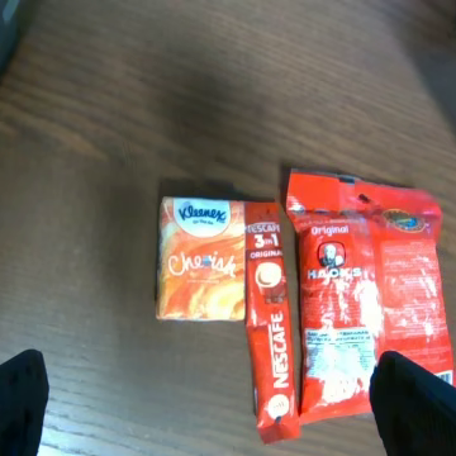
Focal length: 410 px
Question: Give the horizontal offset in the image from the fingertips to the packet near (x=367, y=223). (in cm) Round it.
Answer: right: 11 centimetres

